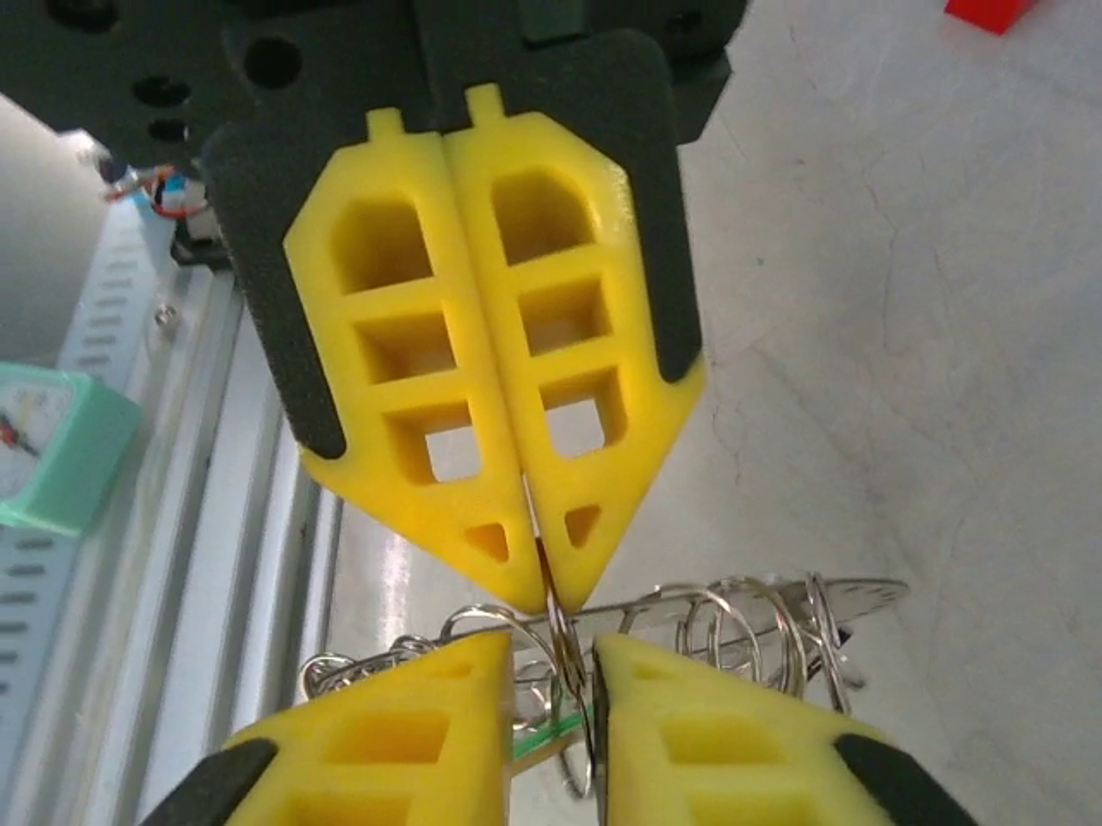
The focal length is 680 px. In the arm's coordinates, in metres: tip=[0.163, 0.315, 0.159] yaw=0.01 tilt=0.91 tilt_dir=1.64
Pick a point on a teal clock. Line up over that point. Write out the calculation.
Teal clock: at (66, 429)
Where the gripper would land: (588, 712)
Gap right in the image ≈ -0.198 m
Gap up in the image ≈ 0.100 m
Image right, in the arm's axes = (cos(yaw), sin(yaw)) = (cos(0.01), sin(0.01)) = (1.000, 0.010)
Image up, in the arm's axes = (-sin(yaw), cos(yaw)) = (-0.010, 1.000)
Move = gap right × image right + gap up × image up = -0.198 × (1.000, 0.010) + 0.100 × (-0.010, 1.000) = (-0.199, 0.098) m
Target = tip + move = (0.163, 0.315) + (-0.199, 0.098) = (-0.036, 0.413) m
Length of the move = √((-0.199)² + 0.098²) = 0.222 m
Already lined up (within 0.02 m)? 0.222 ≥ 0.02, so no
